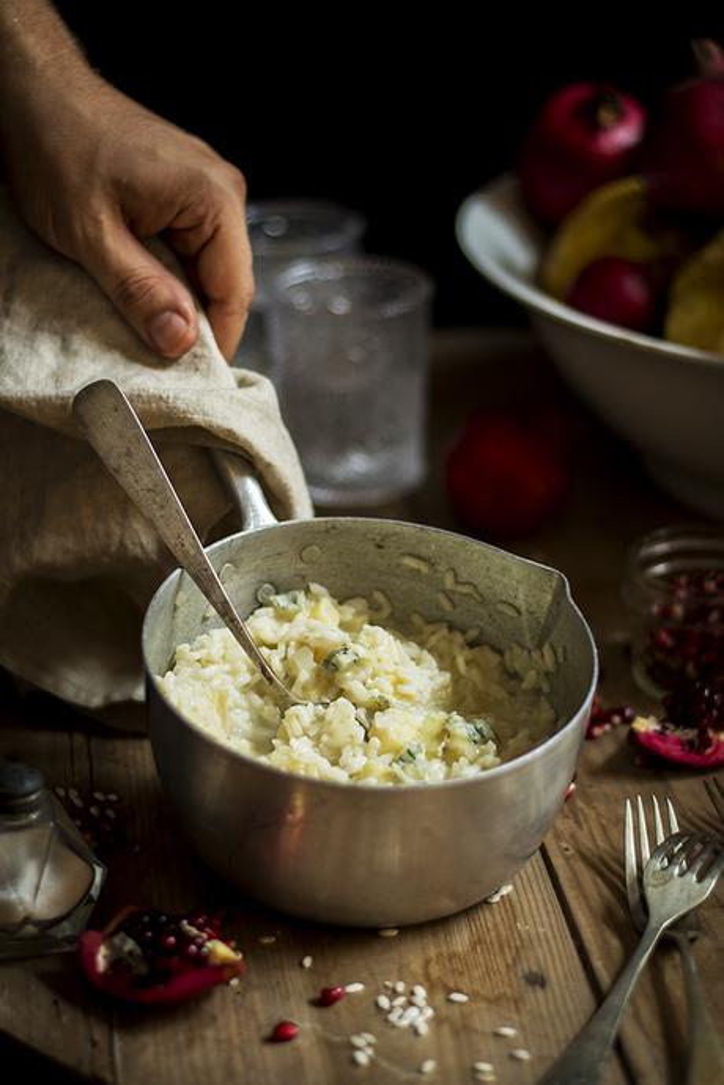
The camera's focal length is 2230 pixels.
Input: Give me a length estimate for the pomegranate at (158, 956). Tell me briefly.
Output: Best guess, 5.1 centimetres.
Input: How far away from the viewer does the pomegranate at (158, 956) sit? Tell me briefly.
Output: Depth: 71.9 centimetres.
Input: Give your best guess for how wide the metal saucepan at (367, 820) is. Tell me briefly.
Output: Looks like 13.9 centimetres.
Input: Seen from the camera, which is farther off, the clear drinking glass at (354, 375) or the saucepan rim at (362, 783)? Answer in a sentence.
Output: I'd go with the clear drinking glass.
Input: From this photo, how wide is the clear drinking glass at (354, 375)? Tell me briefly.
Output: roughly 7.5 centimetres
